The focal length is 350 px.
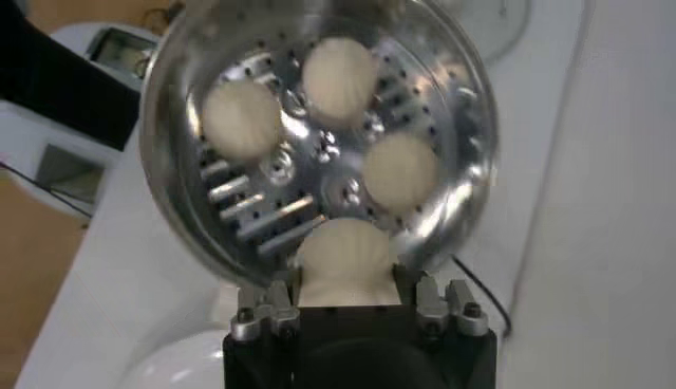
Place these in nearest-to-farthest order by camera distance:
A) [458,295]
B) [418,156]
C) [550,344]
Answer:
[458,295] < [418,156] < [550,344]

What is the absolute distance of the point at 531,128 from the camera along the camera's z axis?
0.526 metres

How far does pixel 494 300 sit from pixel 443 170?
10.92 inches

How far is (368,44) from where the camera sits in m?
0.358

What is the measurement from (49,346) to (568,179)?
747 millimetres

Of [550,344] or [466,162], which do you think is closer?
[466,162]

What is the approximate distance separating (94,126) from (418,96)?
0.889 m

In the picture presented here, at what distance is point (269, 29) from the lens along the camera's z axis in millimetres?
347

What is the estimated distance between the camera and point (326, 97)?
1.065 feet

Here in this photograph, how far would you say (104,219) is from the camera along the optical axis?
463mm

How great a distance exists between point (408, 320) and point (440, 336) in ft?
0.048

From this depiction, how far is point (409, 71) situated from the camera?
0.353 metres

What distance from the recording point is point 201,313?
0.462 metres

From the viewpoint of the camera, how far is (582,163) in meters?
0.530

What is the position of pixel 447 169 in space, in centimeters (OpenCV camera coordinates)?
(10.0, -2.7, 33.1)

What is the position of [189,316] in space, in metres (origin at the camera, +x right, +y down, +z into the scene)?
(-0.201, 0.155, 0.459)

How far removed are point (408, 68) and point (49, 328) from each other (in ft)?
1.755

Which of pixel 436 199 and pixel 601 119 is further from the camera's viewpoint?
pixel 601 119

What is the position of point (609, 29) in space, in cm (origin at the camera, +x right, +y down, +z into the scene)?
(43.6, -27.5, 56.4)

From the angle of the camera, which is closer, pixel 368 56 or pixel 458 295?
pixel 458 295

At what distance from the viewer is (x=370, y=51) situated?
0.358 meters

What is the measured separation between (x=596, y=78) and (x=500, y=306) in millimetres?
388

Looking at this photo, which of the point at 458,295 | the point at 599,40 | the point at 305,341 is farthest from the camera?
the point at 599,40
